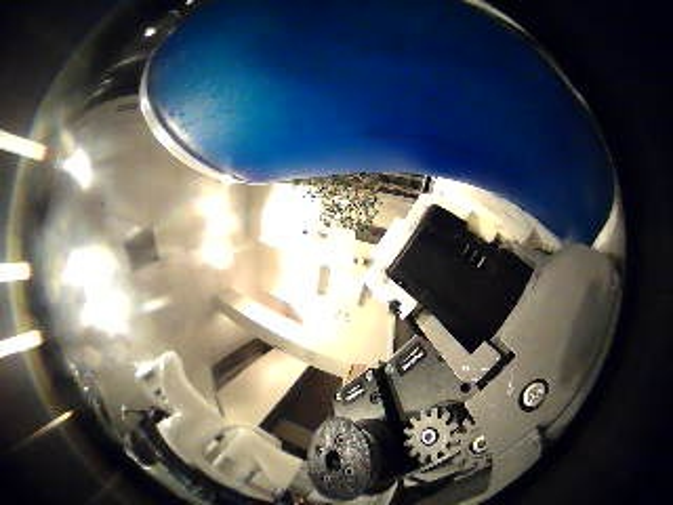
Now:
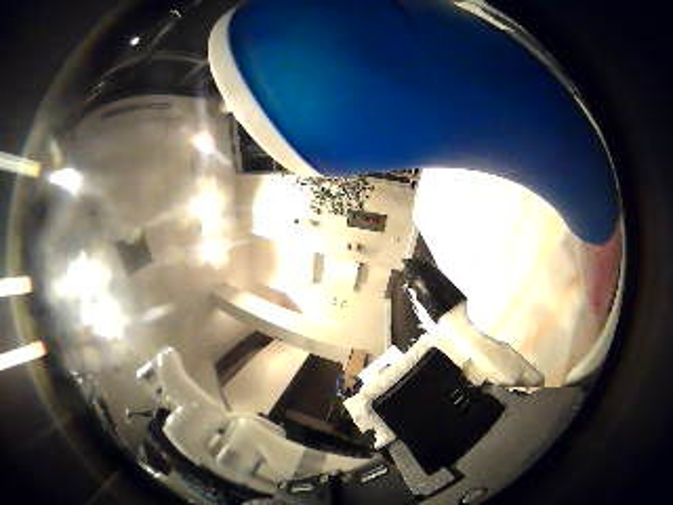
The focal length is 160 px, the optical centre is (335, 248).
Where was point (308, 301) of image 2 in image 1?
[310, 313]
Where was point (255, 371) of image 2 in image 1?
[251, 380]
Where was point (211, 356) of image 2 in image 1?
[208, 361]
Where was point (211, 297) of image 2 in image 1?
[214, 301]
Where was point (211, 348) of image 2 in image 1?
[209, 352]
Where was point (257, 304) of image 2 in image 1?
[259, 311]
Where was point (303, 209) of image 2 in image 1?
[313, 221]
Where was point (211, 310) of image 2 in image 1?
[213, 314]
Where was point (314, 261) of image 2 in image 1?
[320, 273]
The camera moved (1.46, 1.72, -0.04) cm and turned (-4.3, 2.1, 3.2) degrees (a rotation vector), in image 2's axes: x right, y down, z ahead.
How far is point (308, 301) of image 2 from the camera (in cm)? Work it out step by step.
Match in image 1: (310, 313)
Lens distortion: small
With the camera's turn undone = (310, 313) rotated by (4.3, -2.1, -3.2) degrees = (308, 301)
Disparity in x = 308 − 308 = 0 px, too small to triangulate
Depth ≈ 352.4 cm
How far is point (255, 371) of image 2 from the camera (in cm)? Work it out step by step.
Match in image 1: (251, 380)
Lens distortion: too large to triangulate
Depth ≈ 271.5 cm
